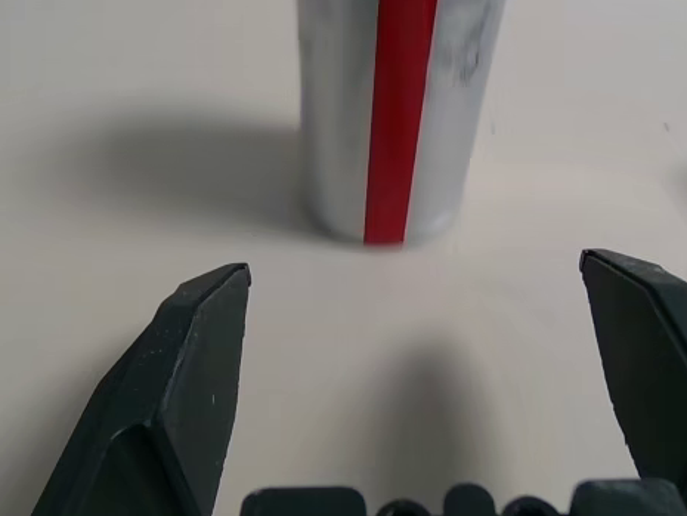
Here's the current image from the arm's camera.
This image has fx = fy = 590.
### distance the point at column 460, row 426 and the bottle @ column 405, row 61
about 0.089 m

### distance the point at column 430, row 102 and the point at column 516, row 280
about 0.065 m

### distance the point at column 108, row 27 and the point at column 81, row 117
about 0.063 m

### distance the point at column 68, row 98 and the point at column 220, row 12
about 0.083 m

